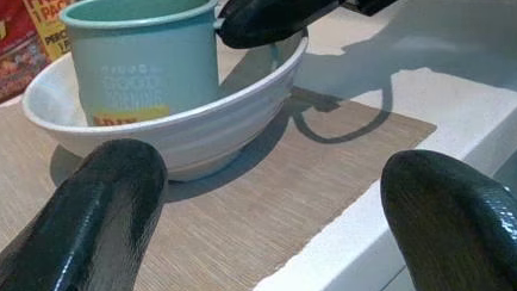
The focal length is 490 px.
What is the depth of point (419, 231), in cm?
8.8
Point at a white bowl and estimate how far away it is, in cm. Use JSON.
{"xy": [198, 140], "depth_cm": 23.0}
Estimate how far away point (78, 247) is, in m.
0.064
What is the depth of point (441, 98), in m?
0.303
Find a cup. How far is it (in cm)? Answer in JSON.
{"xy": [143, 44], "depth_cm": 23.5}
